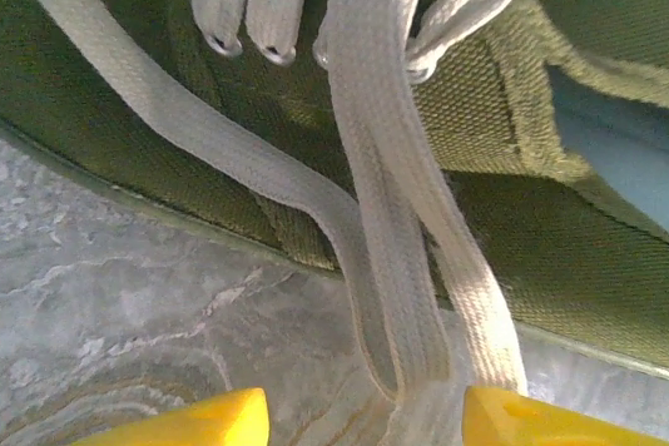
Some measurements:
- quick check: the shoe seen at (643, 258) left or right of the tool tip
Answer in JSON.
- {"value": "right"}
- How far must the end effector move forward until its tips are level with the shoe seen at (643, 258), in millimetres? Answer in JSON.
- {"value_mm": 15}
